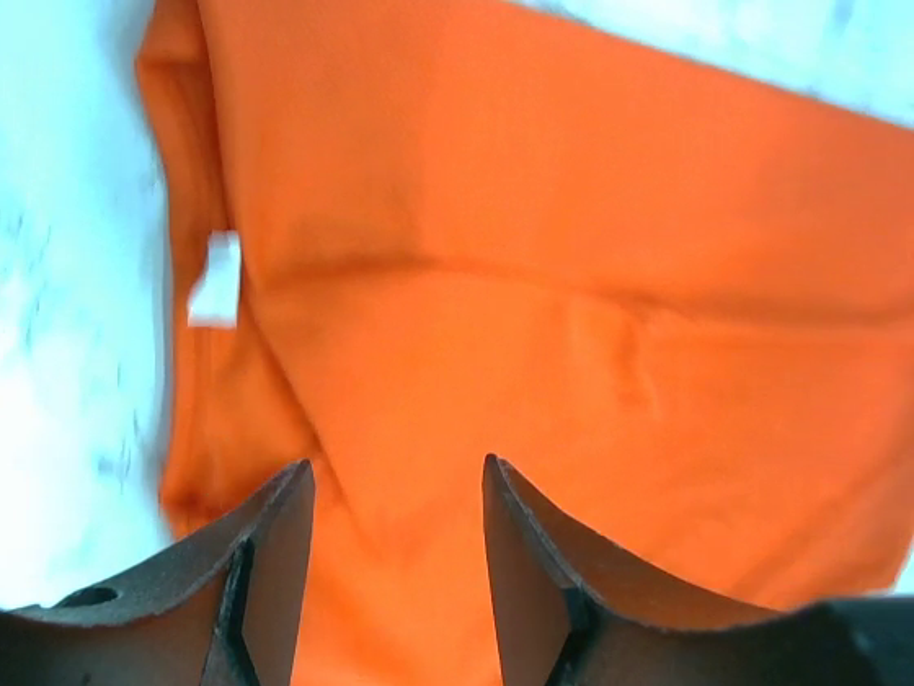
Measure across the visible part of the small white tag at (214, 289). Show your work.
Actual span ≈ 3.0 cm
Endpoints: (211, 326), (219, 233)
Span in pixels = sqrt((219 - 211)^2 + (326 - 233)^2) = 93 px
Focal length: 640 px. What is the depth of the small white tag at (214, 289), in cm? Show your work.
Depth = focal length * actual span / span in pixels = 640 * 3.0 / 93 = 20.6 cm
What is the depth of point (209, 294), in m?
0.204
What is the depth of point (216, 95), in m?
0.183
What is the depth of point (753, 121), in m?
0.282
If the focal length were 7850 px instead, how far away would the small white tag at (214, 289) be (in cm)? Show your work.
Depth = focal length * actual span / span in pixels = 7850 * 3.0 / 93 = 253.2 cm
